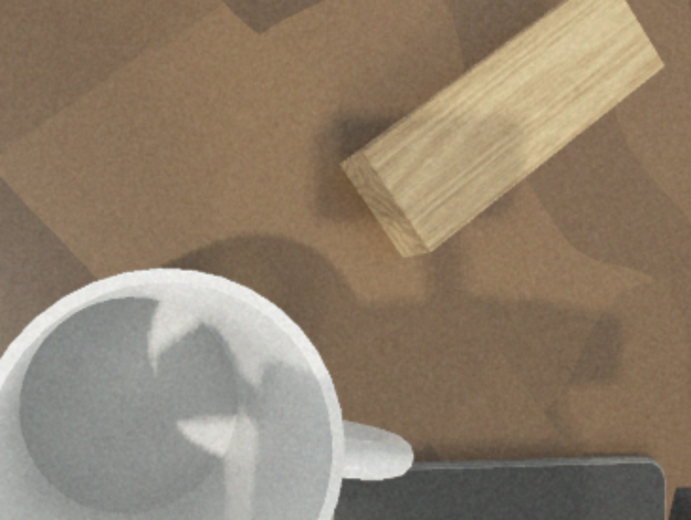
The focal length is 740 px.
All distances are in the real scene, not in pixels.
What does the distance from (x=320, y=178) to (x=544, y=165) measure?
0.335ft

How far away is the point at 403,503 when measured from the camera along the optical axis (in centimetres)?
28.8

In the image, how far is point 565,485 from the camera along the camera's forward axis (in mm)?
314

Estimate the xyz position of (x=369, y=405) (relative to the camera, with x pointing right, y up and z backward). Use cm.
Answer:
(0.9, -5.8, -29.5)

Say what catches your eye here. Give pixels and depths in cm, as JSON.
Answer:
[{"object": "block", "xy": [503, 118], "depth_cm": 29.7}, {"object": "mug", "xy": [165, 456], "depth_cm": 26.2}]

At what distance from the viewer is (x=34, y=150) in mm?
258

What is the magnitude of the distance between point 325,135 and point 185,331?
0.314 ft

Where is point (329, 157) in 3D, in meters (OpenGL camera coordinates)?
(-0.007, 0.040, -0.297)

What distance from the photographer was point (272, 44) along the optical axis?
29.3cm

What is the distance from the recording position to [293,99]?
0.294 metres

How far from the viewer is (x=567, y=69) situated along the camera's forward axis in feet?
1.012

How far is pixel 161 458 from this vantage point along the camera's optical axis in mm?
261

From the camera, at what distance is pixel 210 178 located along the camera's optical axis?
0.280 metres
